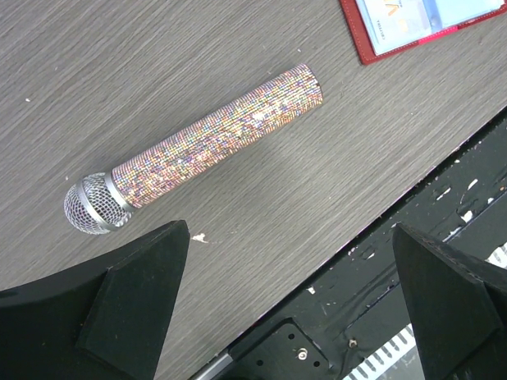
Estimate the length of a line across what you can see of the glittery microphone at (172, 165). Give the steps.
Real size ≈ 22.7 cm
Edges: (69, 219), (320, 88)
Apparent size = √((320 - 69)² + (219 - 88)²) = 283 px
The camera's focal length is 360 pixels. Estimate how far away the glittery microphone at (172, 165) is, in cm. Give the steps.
Distance from the camera = focal length × real size / apparent size = 360 × 22.7 / 283 = 28.9 cm
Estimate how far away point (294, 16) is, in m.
0.32
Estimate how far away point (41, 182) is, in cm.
31.1
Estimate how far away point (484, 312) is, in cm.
7.8
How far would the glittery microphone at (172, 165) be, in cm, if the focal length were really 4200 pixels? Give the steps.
Distance from the camera = focal length × real size / apparent size = 4200 × 22.7 / 283 = 336.9 cm
